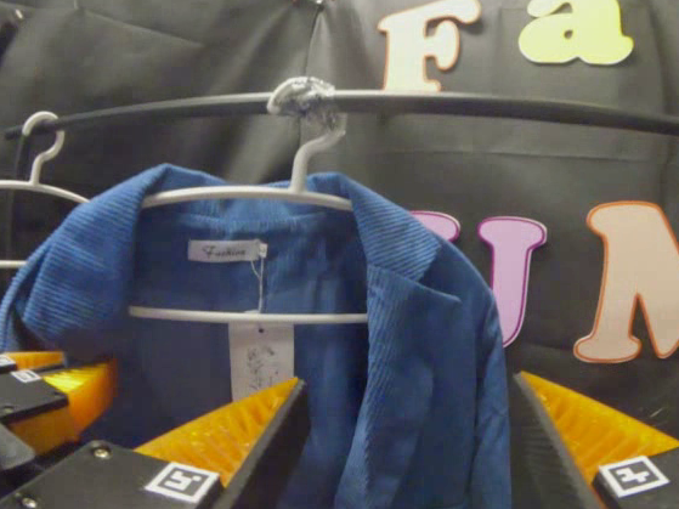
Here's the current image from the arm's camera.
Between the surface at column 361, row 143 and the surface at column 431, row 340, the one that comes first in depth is the surface at column 431, row 340.
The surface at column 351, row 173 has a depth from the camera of 83 cm.
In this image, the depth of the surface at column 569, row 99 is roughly 55 cm.
